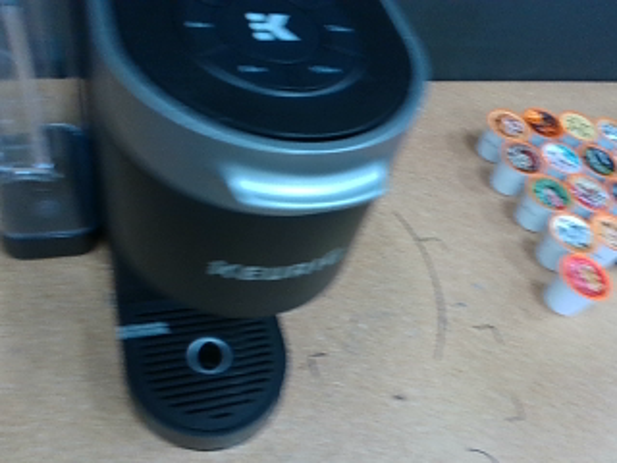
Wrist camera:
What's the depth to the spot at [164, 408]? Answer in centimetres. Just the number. 40.2
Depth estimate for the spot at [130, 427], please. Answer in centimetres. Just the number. 41.6
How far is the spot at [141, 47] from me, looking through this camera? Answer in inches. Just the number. 7.7
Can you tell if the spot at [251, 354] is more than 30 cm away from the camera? Yes
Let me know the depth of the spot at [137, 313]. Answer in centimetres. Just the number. 43.6
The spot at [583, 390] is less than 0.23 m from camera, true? No
